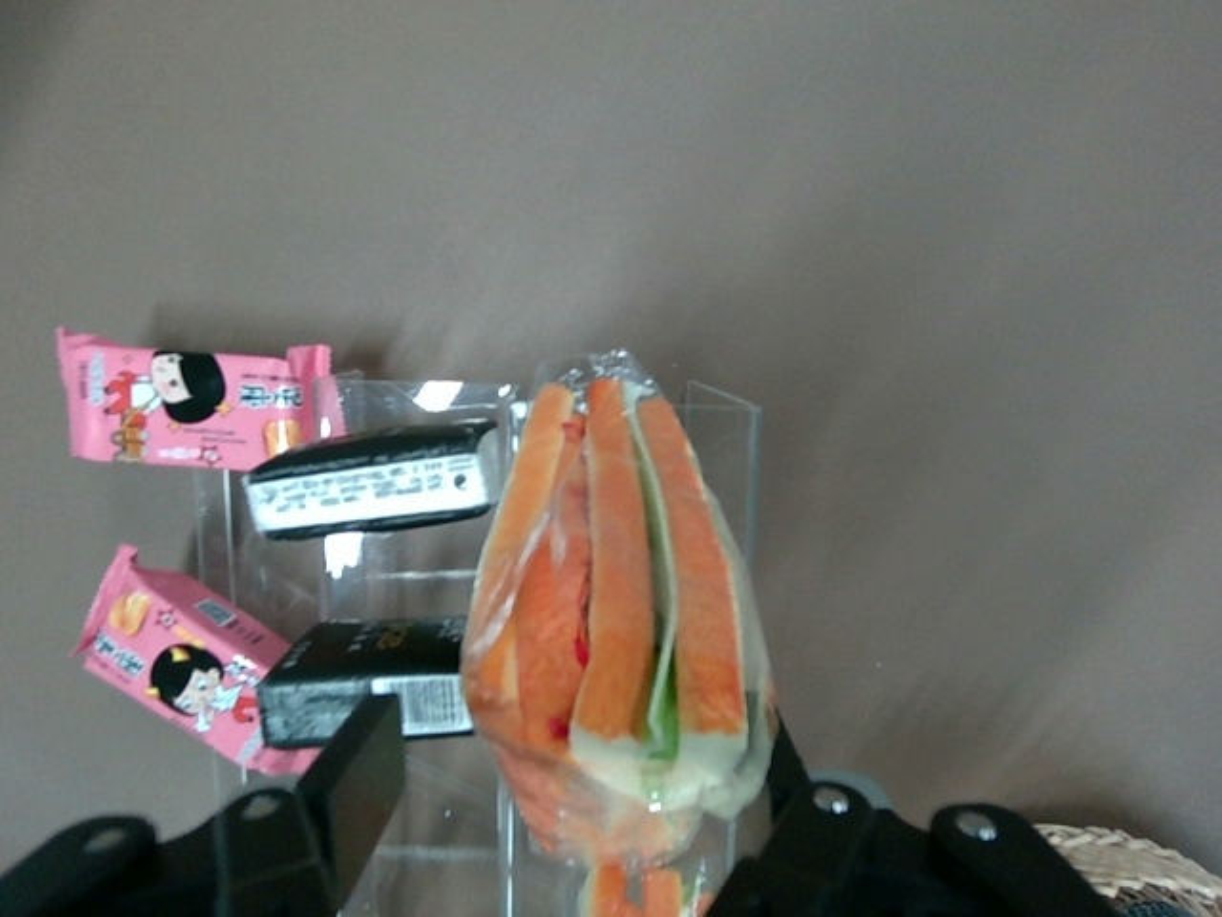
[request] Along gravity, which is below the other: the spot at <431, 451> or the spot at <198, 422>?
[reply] The spot at <198, 422>.
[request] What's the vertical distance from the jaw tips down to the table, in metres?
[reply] Roughly 0.223 meters.
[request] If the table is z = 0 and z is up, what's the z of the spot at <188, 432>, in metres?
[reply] Roughly 0.066 meters.
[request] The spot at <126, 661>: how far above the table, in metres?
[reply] Roughly 0.068 meters.
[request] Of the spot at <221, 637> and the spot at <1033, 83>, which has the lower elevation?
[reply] The spot at <1033, 83>.
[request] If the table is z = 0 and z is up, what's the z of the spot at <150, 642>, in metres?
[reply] Roughly 0.068 meters.
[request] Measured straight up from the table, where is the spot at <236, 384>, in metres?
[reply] Roughly 0.065 meters.
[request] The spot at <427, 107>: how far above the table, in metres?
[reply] Roughly 0.000 meters.
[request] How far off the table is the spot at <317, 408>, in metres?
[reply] Roughly 0.061 meters.
